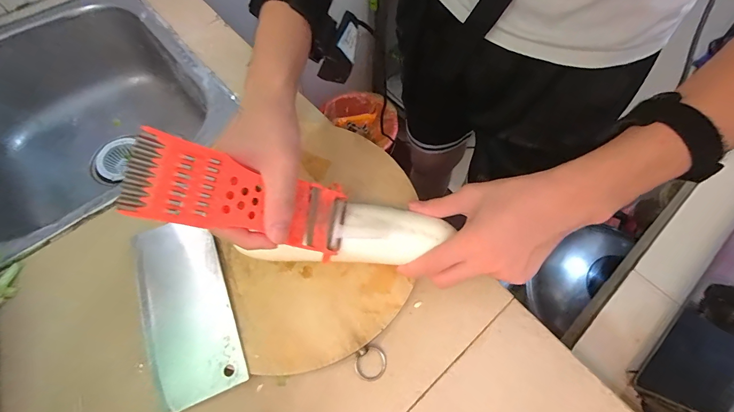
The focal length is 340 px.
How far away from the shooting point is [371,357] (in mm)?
326

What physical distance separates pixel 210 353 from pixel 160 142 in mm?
202

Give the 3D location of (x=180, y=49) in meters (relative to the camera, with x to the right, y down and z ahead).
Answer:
(-0.291, -0.245, 0.530)

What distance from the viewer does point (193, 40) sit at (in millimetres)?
540

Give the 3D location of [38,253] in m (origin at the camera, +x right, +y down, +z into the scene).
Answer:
(-0.360, 0.052, 0.372)

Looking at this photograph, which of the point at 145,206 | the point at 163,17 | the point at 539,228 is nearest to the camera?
the point at 145,206

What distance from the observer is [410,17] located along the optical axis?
502 millimetres

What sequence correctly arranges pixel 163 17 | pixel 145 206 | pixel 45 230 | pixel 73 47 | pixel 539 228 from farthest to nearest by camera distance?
1. pixel 73 47
2. pixel 163 17
3. pixel 45 230
4. pixel 539 228
5. pixel 145 206

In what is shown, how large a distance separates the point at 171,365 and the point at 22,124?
23.98 inches

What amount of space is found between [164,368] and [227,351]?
0.058 m

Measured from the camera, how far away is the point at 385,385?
316 millimetres

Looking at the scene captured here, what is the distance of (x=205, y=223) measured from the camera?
241 millimetres

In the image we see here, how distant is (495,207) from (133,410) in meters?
0.376

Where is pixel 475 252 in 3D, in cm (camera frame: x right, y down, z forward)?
(9.3, 4.0, 29.1)

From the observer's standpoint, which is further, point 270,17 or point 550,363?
point 550,363

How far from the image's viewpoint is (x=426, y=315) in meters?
0.345

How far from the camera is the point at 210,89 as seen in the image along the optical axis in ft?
1.588

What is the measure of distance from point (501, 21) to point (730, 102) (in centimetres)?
23.1

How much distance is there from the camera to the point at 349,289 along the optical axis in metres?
0.345

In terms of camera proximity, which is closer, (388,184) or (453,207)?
(453,207)

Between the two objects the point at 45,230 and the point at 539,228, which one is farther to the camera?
the point at 45,230

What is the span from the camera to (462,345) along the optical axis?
33.4cm

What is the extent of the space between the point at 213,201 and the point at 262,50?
139 mm
